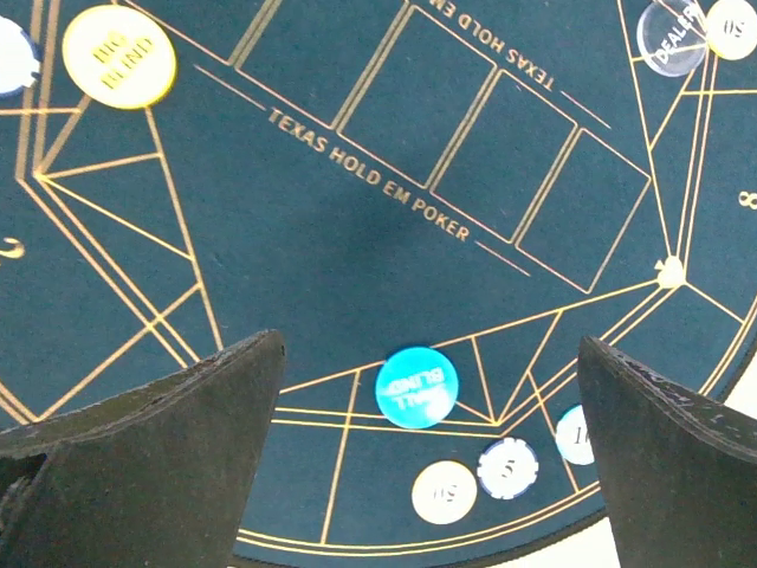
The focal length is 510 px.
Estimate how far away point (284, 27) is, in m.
0.282
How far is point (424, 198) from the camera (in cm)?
30.6
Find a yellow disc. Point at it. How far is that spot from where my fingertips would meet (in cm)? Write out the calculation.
Where the fingertips would meet: at (428, 347), depth ~ 14.9 cm
Yellow disc: at (118, 56), depth ~ 26.2 cm
Forward = object depth - fingertip depth = 26.2 - 14.9 = 11.3 cm
Right of the fingertips ~ -16.5 cm
Down from the fingertips ~ -13.7 cm
Distance = sqrt(forward**2 + right**2 + down**2) = sqrt(11.3**2 + (-16.5)**2 + (-13.7)**2) = 24.2 cm
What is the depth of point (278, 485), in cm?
29.9
